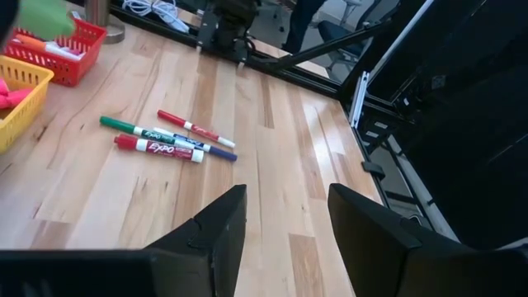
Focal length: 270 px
Input: relative to the yellow bin located at <22, 74>, is the green-capped marker located at <112, 123> down or up in the photo
Output: down
Input: On the image's horizontal axis, does the green-capped marker located at <112, 123> fall left or right of the yellow bin located at <22, 74>?
Output: right
Input: I'm trying to figure out the layout here. Is the yellow bin located at <22, 74> on the left or the right of the red marker located at <130, 143> in the photo?
Output: left
Input: Within the camera frame, is the yellow bin located at <22, 74> situated up or down from the red marker located at <130, 143>?
Output: up
